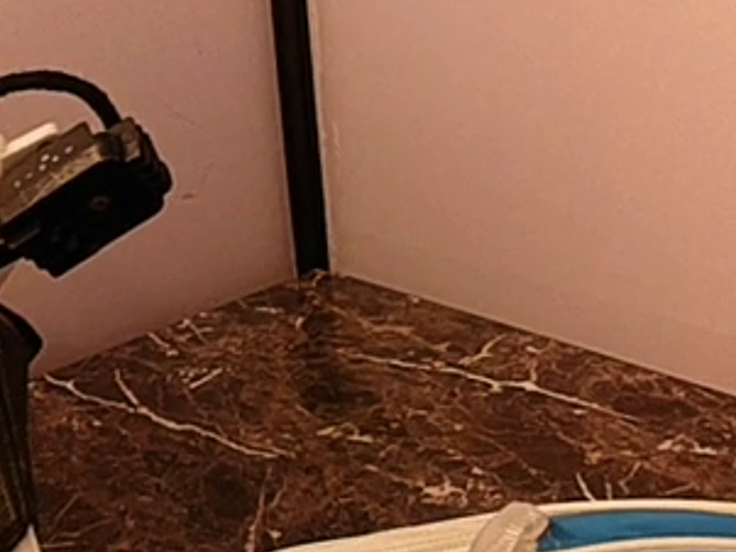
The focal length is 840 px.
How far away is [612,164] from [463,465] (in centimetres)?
29.6

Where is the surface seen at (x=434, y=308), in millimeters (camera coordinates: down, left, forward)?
(33, -66, 831)

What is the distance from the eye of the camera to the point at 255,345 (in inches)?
30.60

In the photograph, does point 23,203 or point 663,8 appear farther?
point 663,8

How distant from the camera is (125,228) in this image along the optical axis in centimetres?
26.8

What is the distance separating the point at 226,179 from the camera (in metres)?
0.922

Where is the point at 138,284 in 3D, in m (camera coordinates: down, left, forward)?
(0.008, 0.243, 0.865)

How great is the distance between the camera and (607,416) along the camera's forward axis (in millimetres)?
613

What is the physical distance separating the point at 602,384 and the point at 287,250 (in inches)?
18.23

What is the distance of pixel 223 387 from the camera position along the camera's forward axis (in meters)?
0.699

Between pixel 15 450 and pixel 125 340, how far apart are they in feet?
2.163

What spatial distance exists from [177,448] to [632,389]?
1.186 feet

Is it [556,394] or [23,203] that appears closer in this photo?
[23,203]

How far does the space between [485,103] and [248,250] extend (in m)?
0.340

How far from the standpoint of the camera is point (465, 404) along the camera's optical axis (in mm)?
651

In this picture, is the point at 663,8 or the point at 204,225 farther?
the point at 204,225

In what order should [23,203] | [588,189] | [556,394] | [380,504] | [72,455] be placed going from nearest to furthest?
1. [23,203]
2. [380,504]
3. [72,455]
4. [556,394]
5. [588,189]

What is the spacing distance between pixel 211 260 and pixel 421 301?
0.800 ft

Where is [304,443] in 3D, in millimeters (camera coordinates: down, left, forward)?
(124, 47, 610)

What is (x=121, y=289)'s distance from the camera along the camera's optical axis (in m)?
0.851

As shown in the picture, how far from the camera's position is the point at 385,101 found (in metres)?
0.868

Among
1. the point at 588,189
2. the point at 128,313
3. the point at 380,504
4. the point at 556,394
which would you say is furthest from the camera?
the point at 128,313

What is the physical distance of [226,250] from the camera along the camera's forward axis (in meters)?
0.942
